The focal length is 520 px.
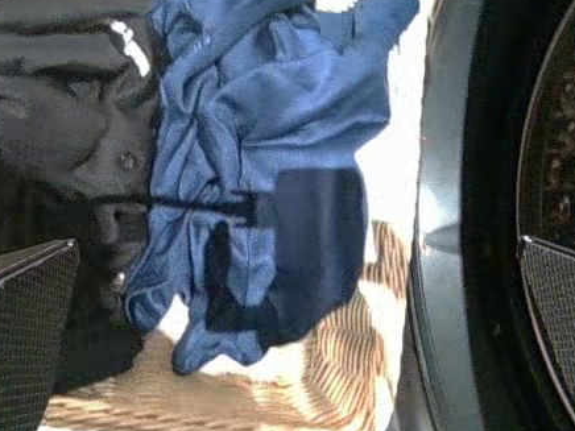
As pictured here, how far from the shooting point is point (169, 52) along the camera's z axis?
0.292 meters

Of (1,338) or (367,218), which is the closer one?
(1,338)

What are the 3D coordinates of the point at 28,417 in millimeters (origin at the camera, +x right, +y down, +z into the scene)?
(-44, 34, 85)

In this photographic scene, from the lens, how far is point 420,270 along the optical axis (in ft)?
1.003

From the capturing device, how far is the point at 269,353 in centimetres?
34.4

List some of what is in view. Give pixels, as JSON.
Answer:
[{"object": "navy cloth", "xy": [257, 137]}]

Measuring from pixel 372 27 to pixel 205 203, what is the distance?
5.80 inches

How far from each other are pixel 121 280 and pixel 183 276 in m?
0.037

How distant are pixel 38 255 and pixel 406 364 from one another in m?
0.263

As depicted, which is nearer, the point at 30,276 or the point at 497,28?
the point at 30,276

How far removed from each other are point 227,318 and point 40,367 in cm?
22.5

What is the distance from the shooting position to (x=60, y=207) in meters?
0.283

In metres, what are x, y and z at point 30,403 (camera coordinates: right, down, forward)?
(-0.044, 0.032, 0.085)

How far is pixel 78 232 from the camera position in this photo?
291 mm

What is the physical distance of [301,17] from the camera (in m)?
0.314

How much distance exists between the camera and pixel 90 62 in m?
0.266

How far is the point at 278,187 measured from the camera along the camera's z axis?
0.307 m
